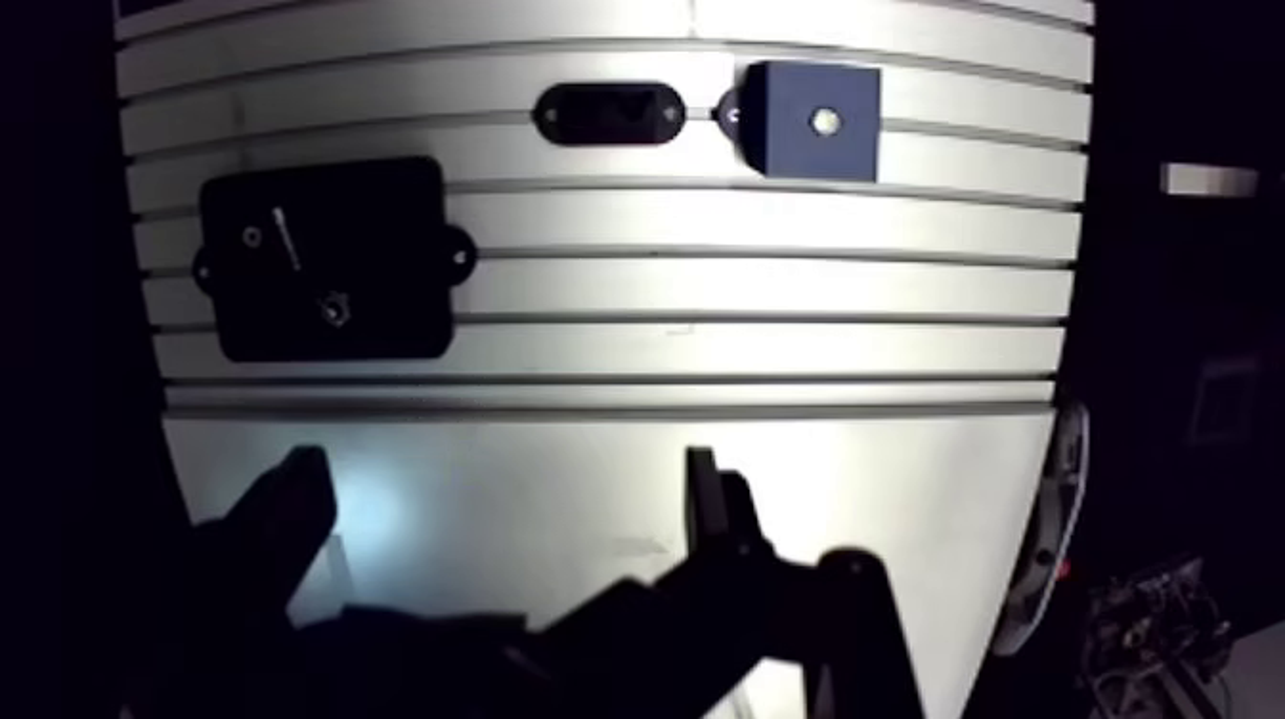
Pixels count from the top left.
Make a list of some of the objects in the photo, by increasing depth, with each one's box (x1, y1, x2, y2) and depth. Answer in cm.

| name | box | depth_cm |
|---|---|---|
| dark blue box | [738, 61, 882, 182] | 42.2 |
| black rectangular plate | [195, 159, 476, 361] | 51.6 |

